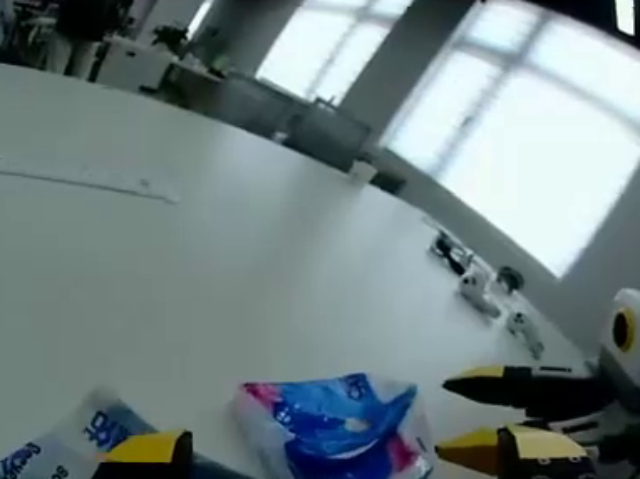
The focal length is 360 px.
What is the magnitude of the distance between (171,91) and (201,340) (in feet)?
15.21

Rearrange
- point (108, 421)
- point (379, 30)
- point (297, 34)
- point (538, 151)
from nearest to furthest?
point (108, 421) < point (538, 151) < point (379, 30) < point (297, 34)

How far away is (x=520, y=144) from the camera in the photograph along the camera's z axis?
79.27 inches

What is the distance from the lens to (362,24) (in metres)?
3.07

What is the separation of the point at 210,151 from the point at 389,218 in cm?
58.4

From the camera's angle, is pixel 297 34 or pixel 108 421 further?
pixel 297 34

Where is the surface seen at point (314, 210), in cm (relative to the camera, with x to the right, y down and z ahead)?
(-1.1, -5.7, 68.5)

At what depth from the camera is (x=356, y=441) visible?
0.644ft

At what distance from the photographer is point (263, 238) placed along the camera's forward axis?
17.50 inches

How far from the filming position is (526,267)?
188.6 centimetres

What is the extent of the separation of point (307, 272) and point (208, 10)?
18.812 ft

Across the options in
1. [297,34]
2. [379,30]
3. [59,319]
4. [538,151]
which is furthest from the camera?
[297,34]

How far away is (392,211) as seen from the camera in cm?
122.0

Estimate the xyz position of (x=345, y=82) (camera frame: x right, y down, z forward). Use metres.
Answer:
(0.226, -1.461, 3.073)

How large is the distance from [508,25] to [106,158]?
9.523ft

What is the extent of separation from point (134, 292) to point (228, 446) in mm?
134

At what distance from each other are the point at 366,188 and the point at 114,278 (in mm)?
1184

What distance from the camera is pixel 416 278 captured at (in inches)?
26.11

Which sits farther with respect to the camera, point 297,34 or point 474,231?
point 297,34

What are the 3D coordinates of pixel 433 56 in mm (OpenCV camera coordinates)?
(885, -1514, 2510)

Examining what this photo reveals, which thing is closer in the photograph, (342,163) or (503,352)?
(503,352)

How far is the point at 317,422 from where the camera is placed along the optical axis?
0.21m

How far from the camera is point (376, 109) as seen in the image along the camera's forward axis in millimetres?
2783
